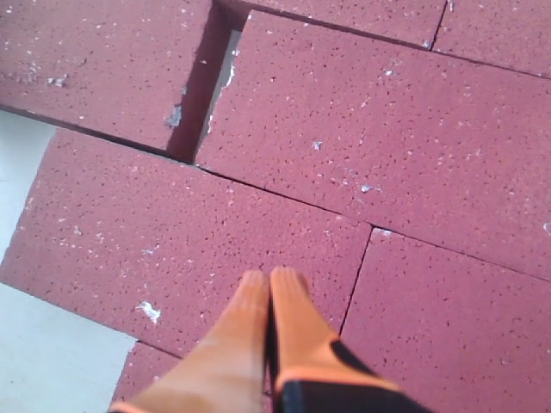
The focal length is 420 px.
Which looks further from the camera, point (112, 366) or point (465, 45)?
point (112, 366)

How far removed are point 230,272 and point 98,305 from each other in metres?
0.094

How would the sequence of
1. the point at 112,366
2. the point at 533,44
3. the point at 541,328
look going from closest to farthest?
the point at 541,328, the point at 533,44, the point at 112,366

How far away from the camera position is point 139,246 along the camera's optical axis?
0.956 ft

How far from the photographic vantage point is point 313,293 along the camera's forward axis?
0.268 meters

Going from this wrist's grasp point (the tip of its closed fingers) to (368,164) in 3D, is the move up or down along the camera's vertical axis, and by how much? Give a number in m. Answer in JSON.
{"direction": "up", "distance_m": 0.048}

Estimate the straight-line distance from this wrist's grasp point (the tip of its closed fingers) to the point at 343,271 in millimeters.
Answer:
154

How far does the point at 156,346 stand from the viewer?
28.0cm

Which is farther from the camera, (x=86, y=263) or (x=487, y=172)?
(x=86, y=263)

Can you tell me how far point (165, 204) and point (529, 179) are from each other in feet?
0.757

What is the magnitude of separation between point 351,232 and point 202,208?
100mm

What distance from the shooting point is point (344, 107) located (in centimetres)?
28.2

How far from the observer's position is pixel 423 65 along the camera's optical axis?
27.7 cm

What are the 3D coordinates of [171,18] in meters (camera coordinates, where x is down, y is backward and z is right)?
(-0.125, -0.314, -0.075)

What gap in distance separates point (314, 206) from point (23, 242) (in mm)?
208

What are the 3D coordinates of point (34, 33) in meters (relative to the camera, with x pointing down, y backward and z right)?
(-0.121, -0.331, -0.185)

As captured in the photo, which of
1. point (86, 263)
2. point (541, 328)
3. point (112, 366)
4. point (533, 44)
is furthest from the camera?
point (112, 366)

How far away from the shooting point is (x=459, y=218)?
26.0 centimetres

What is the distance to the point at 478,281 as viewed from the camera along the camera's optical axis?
253 millimetres

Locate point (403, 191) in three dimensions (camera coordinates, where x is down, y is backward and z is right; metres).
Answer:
(0.001, -0.268, 0.081)

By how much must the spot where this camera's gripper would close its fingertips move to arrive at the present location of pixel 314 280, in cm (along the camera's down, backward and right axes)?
(2.6, -14.9, 2.6)

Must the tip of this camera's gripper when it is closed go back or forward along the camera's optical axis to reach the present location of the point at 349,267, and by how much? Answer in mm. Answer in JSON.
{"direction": "forward", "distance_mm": 146}

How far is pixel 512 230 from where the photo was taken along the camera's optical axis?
0.833 ft

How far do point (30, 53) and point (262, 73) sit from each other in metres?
0.183

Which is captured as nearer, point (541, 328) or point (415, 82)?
point (541, 328)

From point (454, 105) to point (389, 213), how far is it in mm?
80

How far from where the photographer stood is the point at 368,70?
28.3 centimetres
